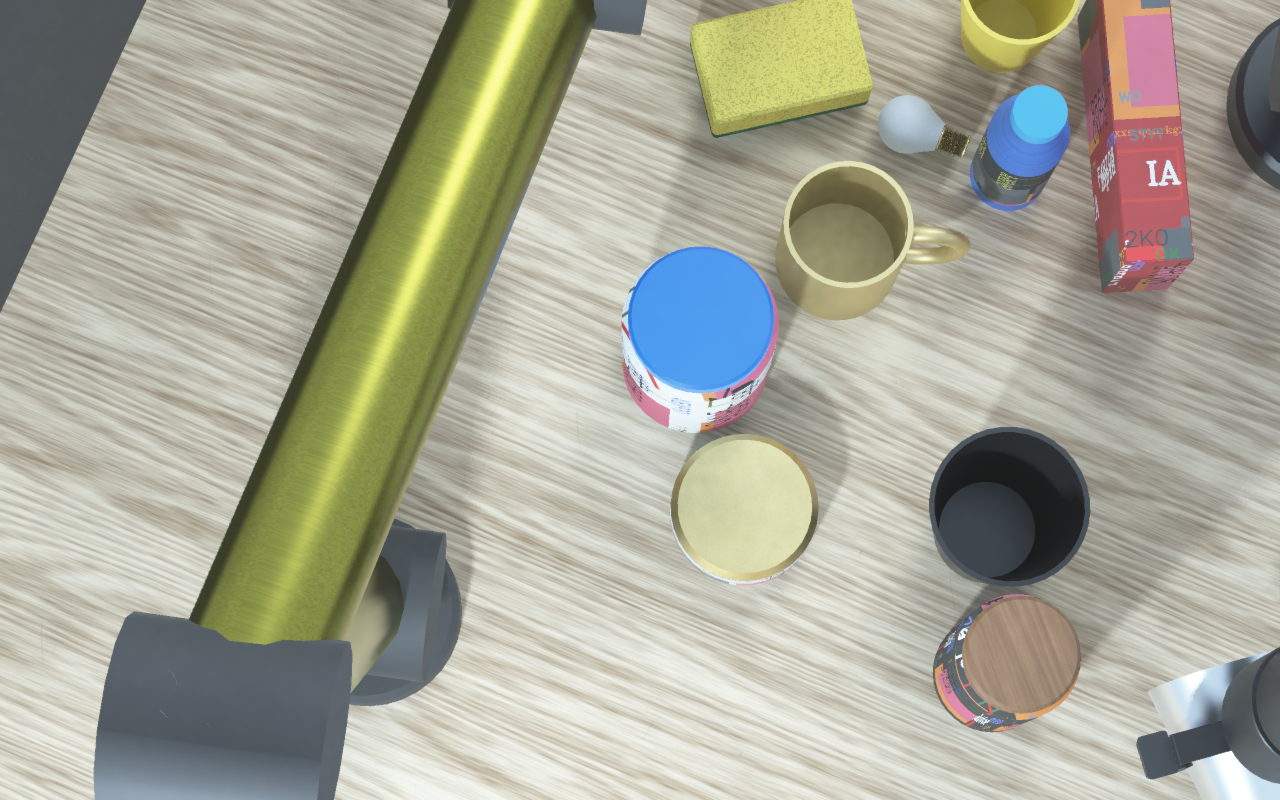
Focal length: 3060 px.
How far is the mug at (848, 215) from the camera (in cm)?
173.6
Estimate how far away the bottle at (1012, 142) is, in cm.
170.4
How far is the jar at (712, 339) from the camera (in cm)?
167.8
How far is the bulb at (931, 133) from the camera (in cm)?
181.0
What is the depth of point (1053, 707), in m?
1.64
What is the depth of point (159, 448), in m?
1.79
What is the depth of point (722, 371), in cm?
165.6
